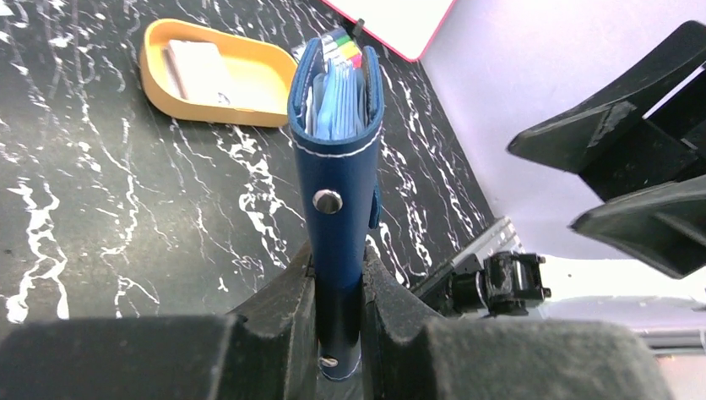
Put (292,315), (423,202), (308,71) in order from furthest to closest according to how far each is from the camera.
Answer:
(423,202) → (308,71) → (292,315)

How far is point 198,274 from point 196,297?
2.3 centimetres

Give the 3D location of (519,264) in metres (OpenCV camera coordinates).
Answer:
(0.234, 0.090, 0.514)

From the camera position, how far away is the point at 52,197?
304mm

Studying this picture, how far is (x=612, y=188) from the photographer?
23.2 centimetres

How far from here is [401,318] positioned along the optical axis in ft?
0.25

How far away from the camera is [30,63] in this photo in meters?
0.33

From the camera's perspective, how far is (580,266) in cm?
50.1

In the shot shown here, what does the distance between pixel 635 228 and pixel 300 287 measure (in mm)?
175

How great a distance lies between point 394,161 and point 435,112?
0.693ft

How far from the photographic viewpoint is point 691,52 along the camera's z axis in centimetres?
20.0

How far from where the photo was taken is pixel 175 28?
0.39 meters

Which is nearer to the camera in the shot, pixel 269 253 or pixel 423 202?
pixel 269 253

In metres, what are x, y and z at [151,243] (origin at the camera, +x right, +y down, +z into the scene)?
(-0.193, 0.042, 0.343)

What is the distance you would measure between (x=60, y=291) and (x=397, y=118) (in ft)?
1.80

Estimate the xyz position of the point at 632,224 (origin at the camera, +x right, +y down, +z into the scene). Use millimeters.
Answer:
(133, 12, 175)

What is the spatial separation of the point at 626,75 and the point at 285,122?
359mm

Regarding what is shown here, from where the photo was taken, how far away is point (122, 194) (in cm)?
34.0

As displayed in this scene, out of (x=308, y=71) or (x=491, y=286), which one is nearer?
(x=308, y=71)

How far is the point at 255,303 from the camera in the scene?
0.271 feet

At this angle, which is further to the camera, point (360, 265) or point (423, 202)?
point (423, 202)

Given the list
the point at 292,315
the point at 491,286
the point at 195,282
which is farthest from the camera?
the point at 491,286

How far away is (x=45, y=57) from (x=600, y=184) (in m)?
0.48
